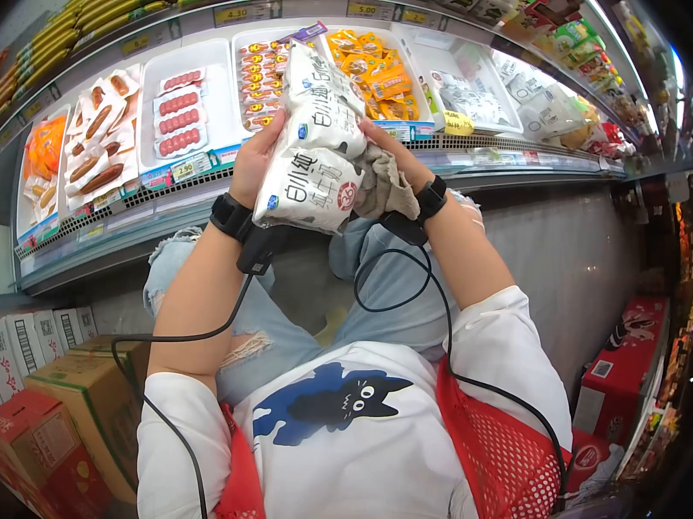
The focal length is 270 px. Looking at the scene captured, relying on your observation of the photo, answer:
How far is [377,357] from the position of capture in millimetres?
372

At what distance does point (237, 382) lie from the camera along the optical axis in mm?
359

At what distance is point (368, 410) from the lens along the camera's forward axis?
24.9 centimetres

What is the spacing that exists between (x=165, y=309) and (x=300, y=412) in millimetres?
200

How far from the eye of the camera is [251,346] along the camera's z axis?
0.36 meters

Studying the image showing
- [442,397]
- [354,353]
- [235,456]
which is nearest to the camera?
[235,456]

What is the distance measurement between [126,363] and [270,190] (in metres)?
0.65

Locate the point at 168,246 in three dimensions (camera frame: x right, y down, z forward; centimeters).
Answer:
(-25.5, -2.0, 32.0)

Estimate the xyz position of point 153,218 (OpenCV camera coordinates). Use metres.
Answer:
(-0.391, -0.088, 0.435)

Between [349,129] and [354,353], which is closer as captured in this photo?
[349,129]

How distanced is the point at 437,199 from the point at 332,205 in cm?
14.7

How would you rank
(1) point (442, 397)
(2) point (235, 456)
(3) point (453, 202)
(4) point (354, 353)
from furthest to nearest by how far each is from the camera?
(4) point (354, 353), (3) point (453, 202), (1) point (442, 397), (2) point (235, 456)

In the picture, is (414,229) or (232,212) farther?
(414,229)

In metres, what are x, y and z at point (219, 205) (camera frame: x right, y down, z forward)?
(-0.135, -0.059, 0.258)

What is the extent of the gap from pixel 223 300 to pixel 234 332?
105 millimetres

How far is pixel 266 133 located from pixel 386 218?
18.0 cm

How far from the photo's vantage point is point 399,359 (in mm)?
371

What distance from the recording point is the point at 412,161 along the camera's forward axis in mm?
306

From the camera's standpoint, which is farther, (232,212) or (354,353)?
(354,353)

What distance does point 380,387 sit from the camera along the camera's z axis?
27.9 cm

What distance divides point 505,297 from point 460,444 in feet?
0.69

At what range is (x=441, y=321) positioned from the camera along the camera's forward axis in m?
0.44

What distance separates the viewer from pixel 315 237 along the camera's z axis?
1.01 meters
